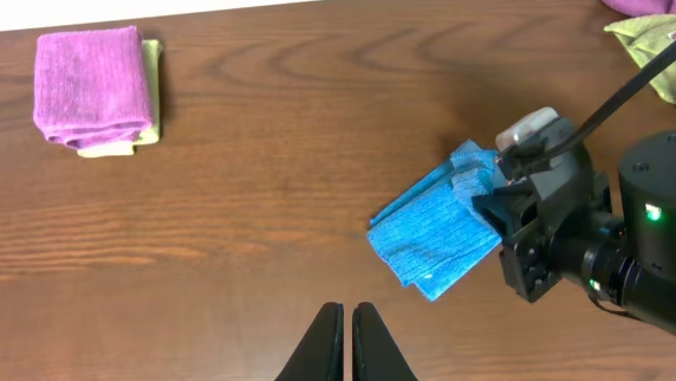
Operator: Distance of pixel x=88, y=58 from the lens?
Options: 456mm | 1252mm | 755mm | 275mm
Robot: 456mm
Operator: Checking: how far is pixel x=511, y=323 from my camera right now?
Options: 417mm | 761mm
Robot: 417mm
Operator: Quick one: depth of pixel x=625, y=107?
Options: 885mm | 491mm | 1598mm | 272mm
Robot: 491mm
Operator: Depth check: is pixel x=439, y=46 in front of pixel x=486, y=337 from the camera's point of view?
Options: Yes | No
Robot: No
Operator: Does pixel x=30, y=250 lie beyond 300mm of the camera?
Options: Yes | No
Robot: Yes
